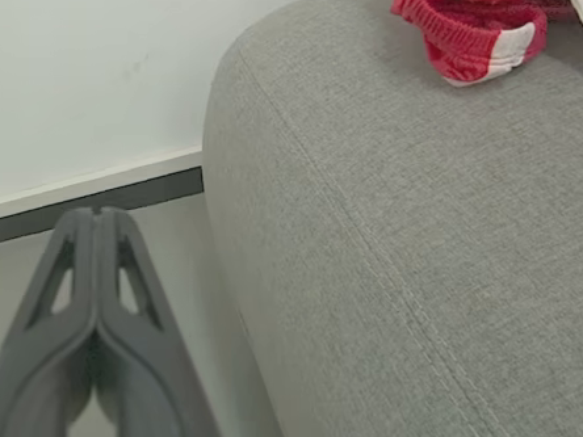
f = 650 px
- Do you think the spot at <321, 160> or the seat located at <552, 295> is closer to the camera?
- It's the seat located at <552, 295>.
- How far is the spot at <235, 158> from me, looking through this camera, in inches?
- Roughly 17.3 inches.
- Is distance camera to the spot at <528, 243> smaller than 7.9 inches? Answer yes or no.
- no
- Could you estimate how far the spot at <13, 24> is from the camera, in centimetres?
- About 65.6 centimetres.
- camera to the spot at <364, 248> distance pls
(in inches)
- It's roughly 12.3 inches from the lens.
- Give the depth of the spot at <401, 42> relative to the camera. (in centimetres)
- It's about 39.6 centimetres away.
